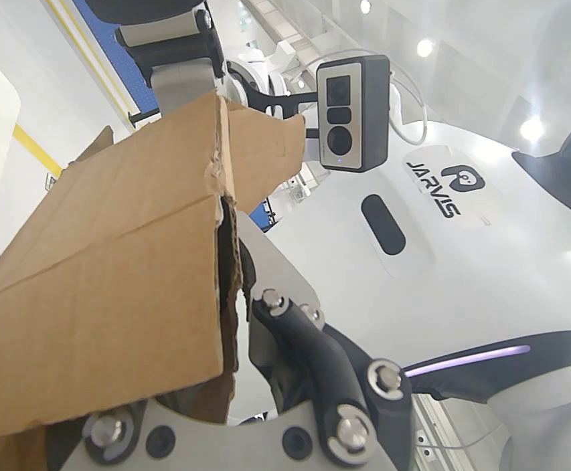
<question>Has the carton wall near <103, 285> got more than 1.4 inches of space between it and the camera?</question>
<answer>yes</answer>
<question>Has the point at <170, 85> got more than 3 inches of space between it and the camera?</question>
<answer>yes</answer>
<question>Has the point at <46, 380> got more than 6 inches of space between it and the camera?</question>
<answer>no</answer>
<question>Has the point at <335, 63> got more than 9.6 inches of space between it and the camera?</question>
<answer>no</answer>
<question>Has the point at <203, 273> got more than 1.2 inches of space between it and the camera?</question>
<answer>yes</answer>
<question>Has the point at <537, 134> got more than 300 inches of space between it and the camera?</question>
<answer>no</answer>
